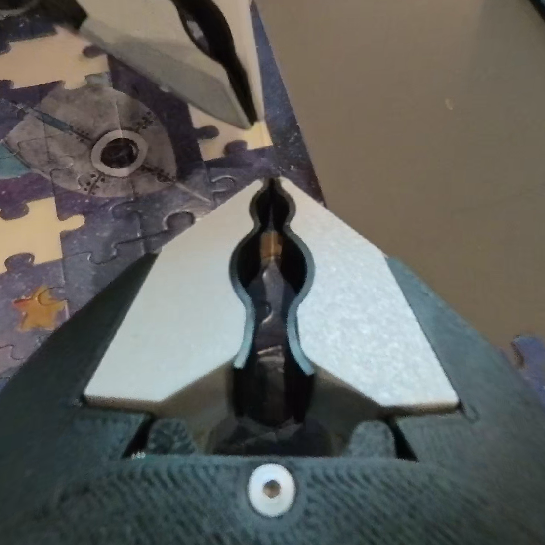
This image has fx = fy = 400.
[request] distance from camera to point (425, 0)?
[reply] 19.0 centimetres.
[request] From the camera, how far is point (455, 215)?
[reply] 17.0 centimetres.
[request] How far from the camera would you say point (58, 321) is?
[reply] 15.1 centimetres.
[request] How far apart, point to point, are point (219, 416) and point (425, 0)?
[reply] 22.2 centimetres.
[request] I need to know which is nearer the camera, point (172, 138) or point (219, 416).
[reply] Point (219, 416).
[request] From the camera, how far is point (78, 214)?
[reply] 15.8 centimetres.
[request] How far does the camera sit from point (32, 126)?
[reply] 16.3 centimetres.
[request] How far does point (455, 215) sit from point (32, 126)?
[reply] 18.6 centimetres.
